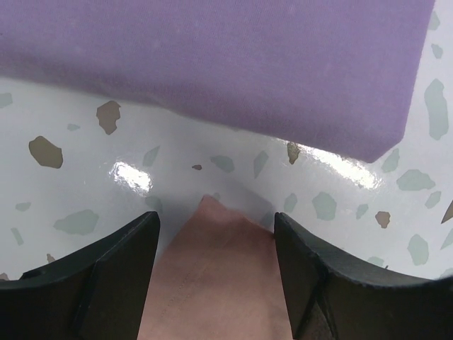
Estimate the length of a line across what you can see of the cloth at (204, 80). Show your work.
Physical span: about 16.9 cm
Endpoints: (37, 80), (414, 80)
Span in pixels = 414 - 37 = 377 px
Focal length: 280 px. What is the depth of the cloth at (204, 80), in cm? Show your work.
Depth = focal length * physical span / span in pixels = 280 * 16.9 / 377 = 12.6 cm
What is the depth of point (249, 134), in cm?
14.6
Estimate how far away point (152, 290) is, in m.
0.16
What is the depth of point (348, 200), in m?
0.16
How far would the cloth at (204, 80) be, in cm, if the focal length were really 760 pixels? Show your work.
Depth = focal length * physical span / span in pixels = 760 * 16.9 / 377 = 34.1 cm
